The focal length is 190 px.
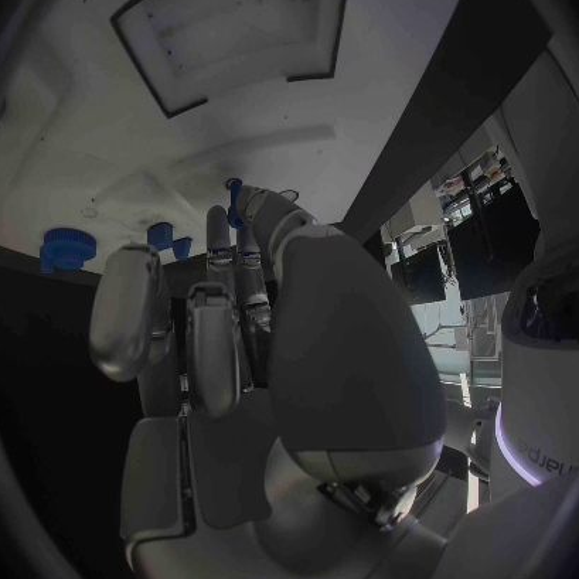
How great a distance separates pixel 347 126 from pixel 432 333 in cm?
420.4

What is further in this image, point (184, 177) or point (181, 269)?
point (181, 269)

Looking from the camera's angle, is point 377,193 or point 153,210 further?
point 377,193

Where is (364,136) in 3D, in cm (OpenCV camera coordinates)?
(5.5, -8.7, 11.3)

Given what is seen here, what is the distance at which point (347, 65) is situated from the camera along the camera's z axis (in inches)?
2.52

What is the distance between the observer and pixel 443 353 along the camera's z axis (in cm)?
295.7

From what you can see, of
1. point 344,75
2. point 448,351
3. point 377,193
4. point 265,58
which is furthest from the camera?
point 448,351

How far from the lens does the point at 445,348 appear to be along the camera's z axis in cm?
292.2

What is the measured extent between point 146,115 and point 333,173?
14.0 cm

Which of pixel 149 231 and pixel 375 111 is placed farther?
pixel 149 231

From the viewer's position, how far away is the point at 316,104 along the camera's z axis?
0.084 meters

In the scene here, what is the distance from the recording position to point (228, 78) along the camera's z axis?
49mm

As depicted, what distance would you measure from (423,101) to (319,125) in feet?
0.252

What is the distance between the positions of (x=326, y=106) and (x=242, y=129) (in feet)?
0.161

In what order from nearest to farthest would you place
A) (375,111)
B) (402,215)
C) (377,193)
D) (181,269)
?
(375,111)
(377,193)
(181,269)
(402,215)

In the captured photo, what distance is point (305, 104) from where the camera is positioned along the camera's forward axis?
0.084 m

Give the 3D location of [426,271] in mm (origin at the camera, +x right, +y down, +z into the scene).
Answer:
(1171, -108, 1383)

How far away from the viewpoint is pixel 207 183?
4.71 inches

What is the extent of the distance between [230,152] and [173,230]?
10.3 centimetres

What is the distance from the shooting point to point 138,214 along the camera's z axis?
0.411ft

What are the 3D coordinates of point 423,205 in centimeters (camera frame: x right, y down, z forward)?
(116.5, -55.7, 134.4)

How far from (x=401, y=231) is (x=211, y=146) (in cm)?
172.8

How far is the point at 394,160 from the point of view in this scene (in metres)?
0.149
